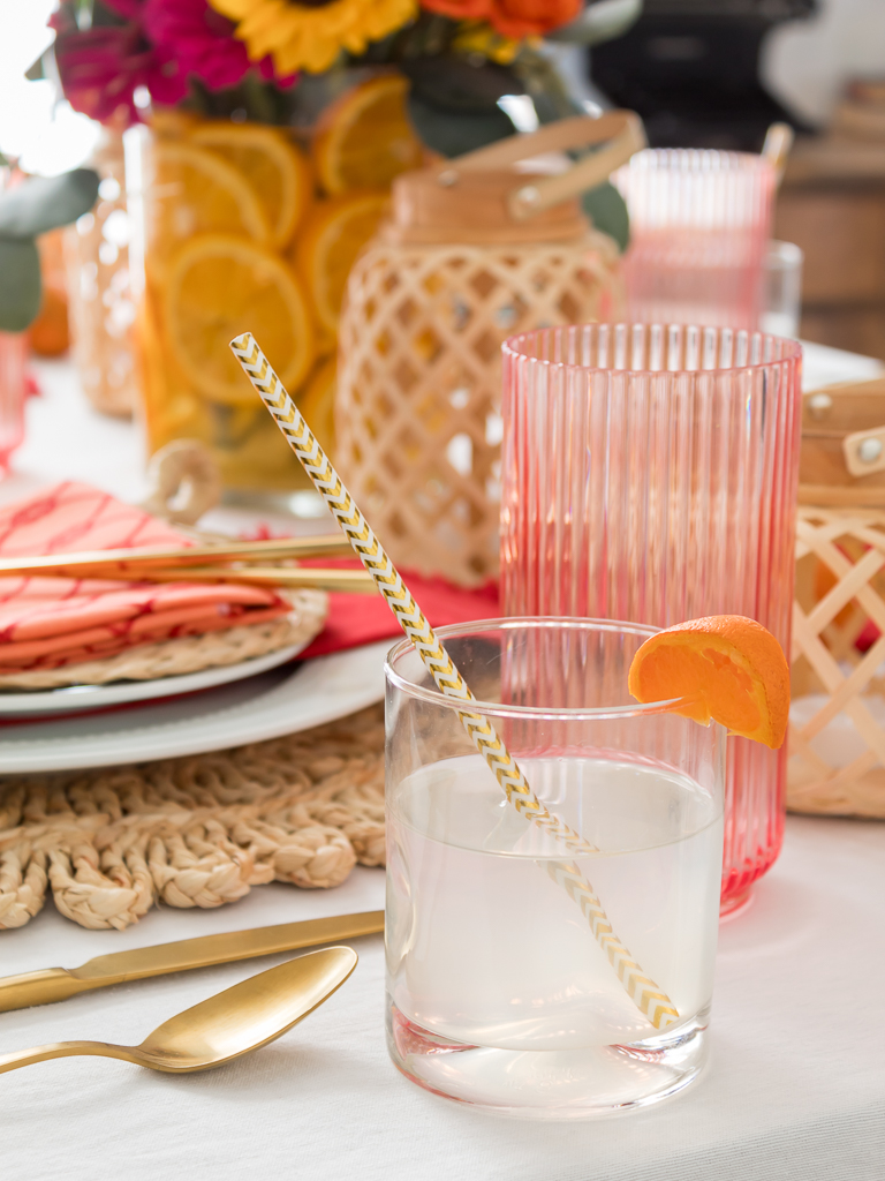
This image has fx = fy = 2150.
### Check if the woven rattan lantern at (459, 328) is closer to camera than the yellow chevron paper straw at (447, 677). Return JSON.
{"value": false}

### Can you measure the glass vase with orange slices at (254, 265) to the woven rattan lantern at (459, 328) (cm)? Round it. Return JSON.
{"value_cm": 10}

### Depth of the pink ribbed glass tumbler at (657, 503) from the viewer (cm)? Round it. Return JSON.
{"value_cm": 60}

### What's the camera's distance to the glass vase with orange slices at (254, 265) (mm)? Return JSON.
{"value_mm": 874}

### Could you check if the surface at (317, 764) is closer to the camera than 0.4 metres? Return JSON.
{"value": false}

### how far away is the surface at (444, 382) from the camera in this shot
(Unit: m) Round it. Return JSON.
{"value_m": 0.80}

